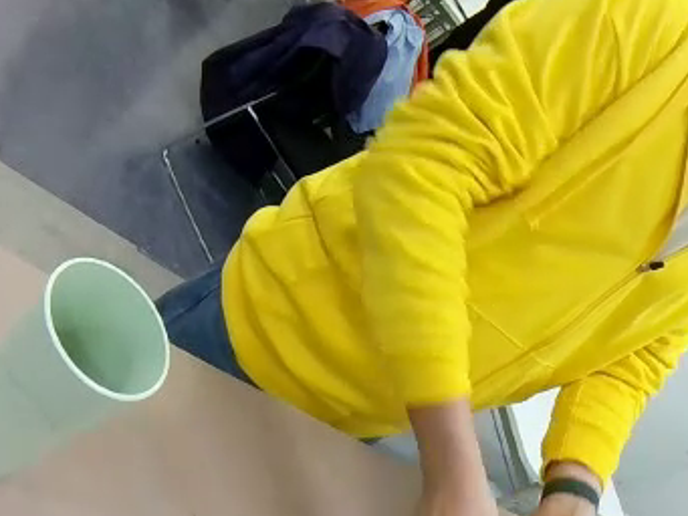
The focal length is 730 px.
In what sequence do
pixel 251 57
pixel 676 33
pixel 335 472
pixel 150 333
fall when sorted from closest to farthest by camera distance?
pixel 150 333 → pixel 676 33 → pixel 335 472 → pixel 251 57

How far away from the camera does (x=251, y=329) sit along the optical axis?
822 millimetres

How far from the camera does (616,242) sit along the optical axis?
2.312 feet

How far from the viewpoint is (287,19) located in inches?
92.47

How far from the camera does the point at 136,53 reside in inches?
109.78

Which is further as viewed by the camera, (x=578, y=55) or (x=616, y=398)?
(x=616, y=398)

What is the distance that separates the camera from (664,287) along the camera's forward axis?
736mm

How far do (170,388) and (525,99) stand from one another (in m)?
0.419

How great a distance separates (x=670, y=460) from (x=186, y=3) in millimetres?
3490

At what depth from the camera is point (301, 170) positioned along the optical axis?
2488 millimetres

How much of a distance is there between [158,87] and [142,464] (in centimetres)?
246.1

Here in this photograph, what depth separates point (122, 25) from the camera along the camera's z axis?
2.816 metres

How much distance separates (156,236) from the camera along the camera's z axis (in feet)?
7.628

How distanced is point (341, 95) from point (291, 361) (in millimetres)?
1887

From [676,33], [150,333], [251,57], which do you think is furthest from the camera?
[251,57]

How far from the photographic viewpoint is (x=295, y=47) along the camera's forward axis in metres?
2.272

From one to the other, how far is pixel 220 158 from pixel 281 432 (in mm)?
2271

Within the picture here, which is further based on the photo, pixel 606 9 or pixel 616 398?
pixel 616 398

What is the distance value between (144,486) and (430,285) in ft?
0.955

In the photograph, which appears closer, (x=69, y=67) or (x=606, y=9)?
(x=606, y=9)

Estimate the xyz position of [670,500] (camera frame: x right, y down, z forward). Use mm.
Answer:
(1747, 1278, 3464)

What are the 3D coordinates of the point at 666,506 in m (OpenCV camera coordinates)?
(1.722, 1.309, 3.456)

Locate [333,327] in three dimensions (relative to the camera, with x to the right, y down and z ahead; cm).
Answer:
(-1.2, 7.4, 78.6)
